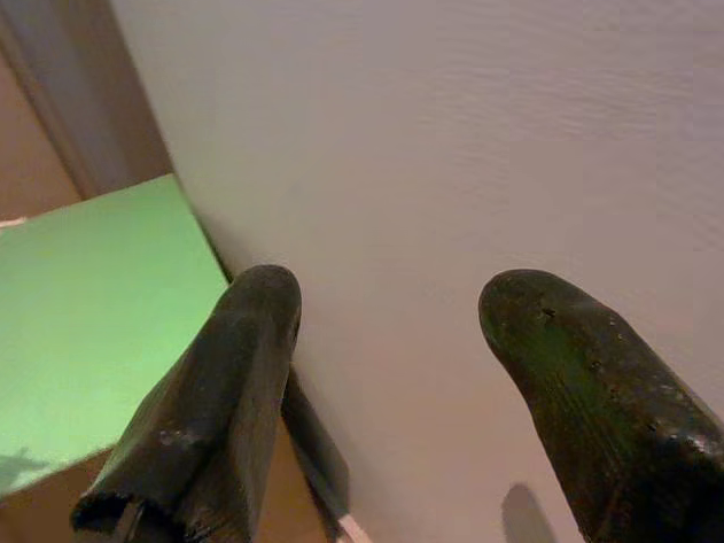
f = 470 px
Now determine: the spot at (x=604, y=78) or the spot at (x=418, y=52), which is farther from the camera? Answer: The spot at (x=418, y=52)
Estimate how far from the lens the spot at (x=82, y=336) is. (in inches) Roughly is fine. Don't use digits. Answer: Eighteen inches
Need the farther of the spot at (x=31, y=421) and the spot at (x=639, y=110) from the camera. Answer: The spot at (x=31, y=421)
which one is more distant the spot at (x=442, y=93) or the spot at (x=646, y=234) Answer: The spot at (x=442, y=93)
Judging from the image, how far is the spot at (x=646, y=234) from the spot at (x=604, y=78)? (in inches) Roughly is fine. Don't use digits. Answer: Two inches
